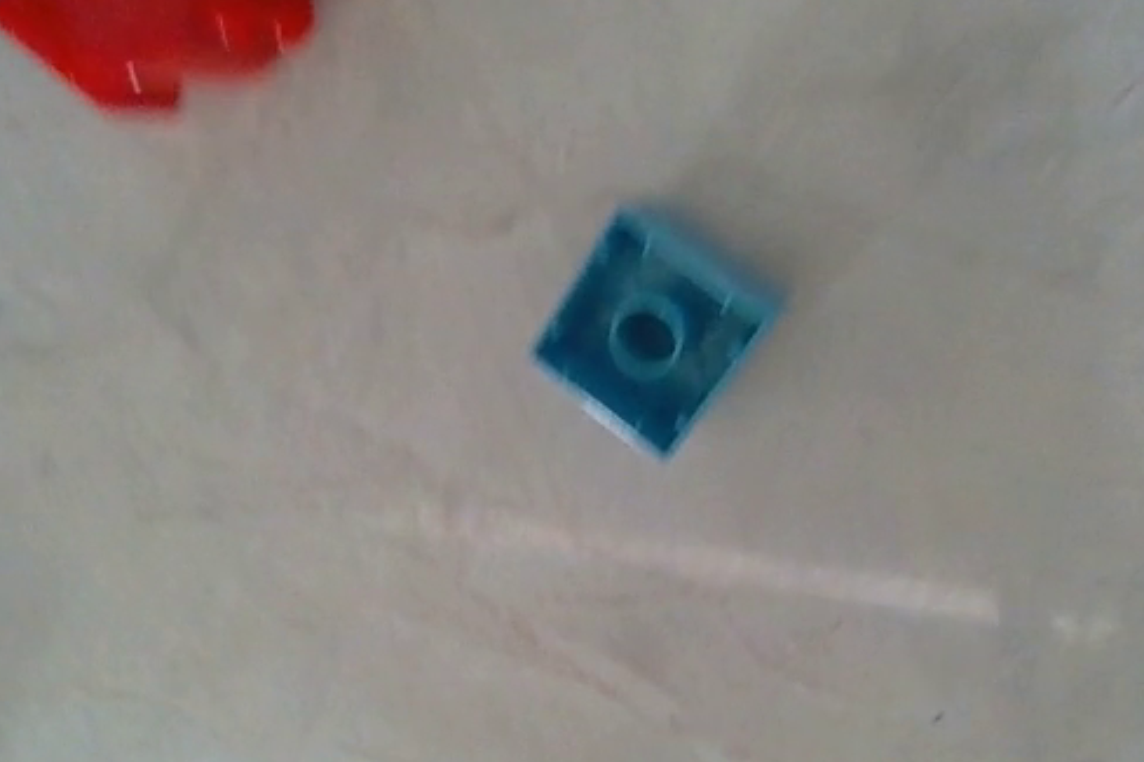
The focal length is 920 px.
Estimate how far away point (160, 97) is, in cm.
18.7
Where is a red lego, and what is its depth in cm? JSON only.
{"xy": [125, 22], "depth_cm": 15.9}
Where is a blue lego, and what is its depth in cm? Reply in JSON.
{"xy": [662, 315], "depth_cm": 15.6}
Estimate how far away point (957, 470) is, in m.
0.167
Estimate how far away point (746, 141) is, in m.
0.159
